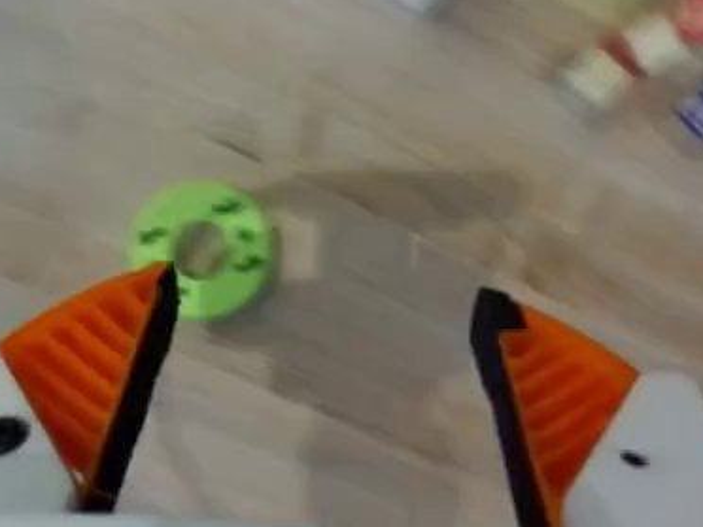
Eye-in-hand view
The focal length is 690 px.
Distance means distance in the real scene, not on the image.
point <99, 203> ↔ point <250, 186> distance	9.7 cm
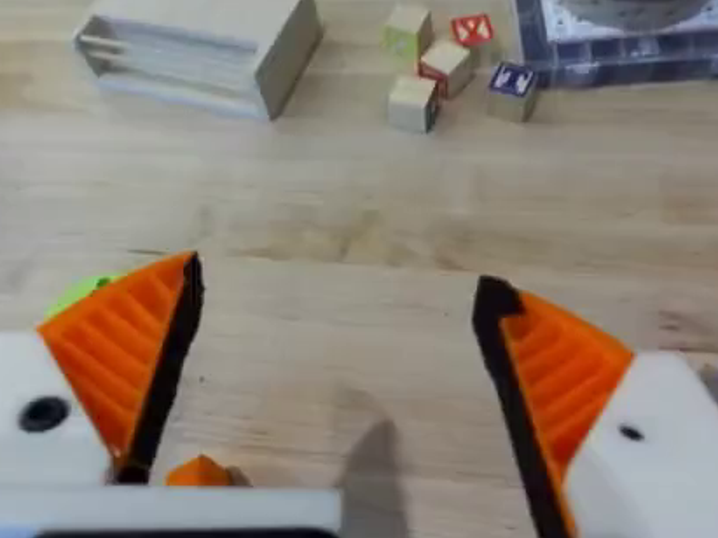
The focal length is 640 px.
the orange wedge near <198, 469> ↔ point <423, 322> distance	16.7 cm
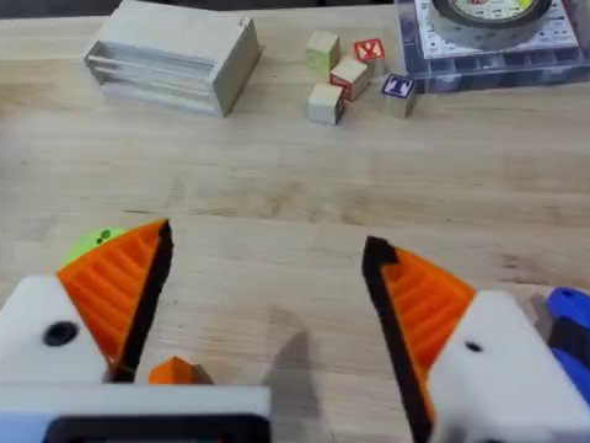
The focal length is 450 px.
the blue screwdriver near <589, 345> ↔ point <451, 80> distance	27.6 cm
